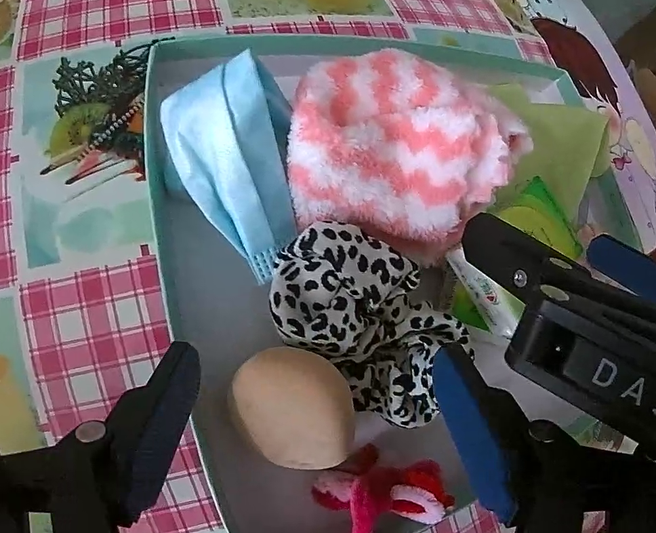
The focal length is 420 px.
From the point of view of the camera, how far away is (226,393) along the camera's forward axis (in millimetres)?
162

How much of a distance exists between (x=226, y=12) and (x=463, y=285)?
199mm

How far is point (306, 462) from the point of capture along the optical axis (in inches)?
5.55

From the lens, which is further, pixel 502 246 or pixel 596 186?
pixel 596 186

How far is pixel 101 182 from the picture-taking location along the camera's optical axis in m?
0.17

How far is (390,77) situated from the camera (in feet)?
0.48

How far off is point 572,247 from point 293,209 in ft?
0.44

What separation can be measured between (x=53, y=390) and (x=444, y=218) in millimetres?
169

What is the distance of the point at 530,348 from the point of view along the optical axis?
8.2cm

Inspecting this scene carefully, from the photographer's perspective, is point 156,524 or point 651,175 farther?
point 651,175

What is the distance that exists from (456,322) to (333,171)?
0.250 feet

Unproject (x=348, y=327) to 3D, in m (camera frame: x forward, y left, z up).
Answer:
(0.141, -0.007, -0.021)

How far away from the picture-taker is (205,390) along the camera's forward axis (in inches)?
6.30

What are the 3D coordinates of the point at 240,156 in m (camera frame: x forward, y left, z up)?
(0.132, 0.029, 0.036)

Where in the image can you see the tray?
(193, 427)

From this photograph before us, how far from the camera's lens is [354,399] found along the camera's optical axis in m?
0.15

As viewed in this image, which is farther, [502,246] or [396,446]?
[396,446]

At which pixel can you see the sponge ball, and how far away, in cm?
(291, 417), 13.5 cm

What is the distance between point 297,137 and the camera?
0.13 m
